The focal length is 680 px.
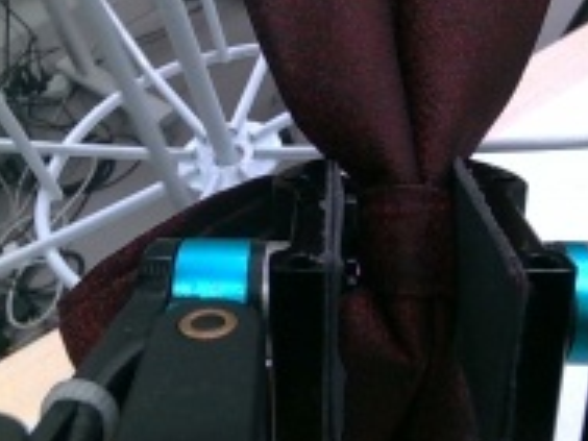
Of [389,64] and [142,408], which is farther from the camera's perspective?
[389,64]

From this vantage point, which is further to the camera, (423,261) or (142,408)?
(423,261)

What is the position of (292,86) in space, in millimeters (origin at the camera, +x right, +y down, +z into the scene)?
(0, -21, 104)

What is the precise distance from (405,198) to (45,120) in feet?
6.263

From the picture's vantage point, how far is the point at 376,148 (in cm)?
10.3

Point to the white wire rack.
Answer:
(136, 104)

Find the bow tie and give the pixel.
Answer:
[392,10]

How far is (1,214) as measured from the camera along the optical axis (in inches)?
62.28

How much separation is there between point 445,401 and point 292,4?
63 mm

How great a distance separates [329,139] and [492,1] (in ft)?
0.107

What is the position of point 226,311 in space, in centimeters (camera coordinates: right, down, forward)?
(-0.7, 1.0, 7.4)

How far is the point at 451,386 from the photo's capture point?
0.330 feet

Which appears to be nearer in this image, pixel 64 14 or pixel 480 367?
pixel 480 367

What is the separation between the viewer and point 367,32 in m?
0.099

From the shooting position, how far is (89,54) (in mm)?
1892

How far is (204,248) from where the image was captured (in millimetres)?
88

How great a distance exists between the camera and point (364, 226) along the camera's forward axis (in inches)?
4.04

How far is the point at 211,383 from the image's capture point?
6.3 centimetres

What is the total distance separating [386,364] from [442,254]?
0.018 meters
